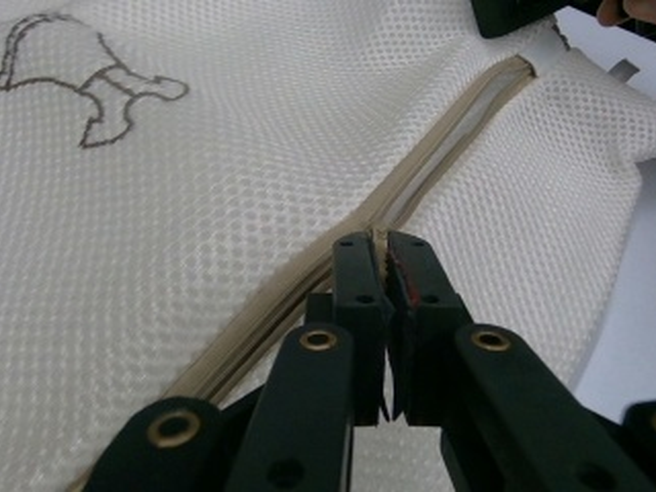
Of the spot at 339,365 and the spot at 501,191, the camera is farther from the spot at 501,191.
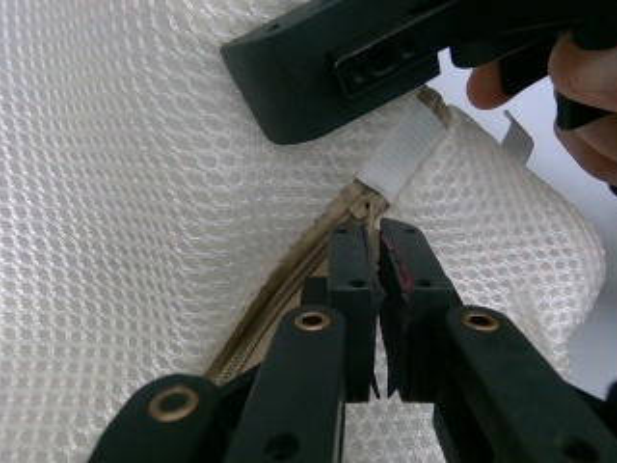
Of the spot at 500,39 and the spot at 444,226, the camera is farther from the spot at 444,226.
